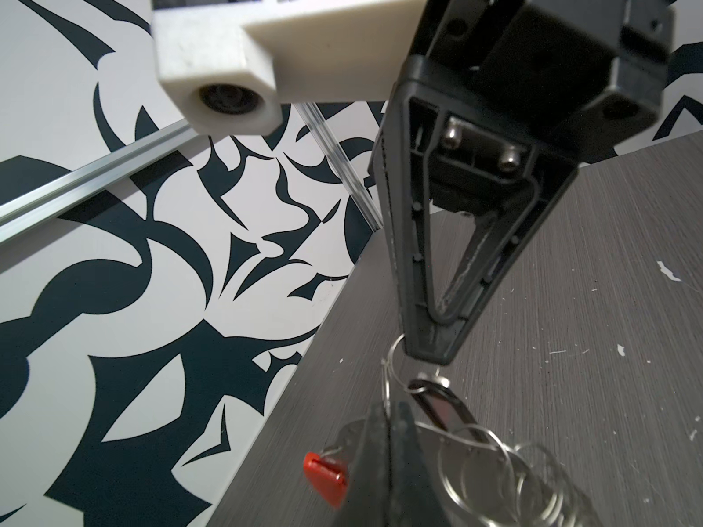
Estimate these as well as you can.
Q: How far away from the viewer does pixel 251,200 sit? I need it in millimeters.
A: Estimated at 624 mm.
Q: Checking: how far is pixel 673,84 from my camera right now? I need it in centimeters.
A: It's 42.3 cm away.
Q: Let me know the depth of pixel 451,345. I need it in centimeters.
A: It's about 9.7 cm away.
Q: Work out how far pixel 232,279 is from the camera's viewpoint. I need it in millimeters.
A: 569 mm from the camera.
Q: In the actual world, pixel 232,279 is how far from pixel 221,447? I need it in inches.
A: Approximately 10.0 in.
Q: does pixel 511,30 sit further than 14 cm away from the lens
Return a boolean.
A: false
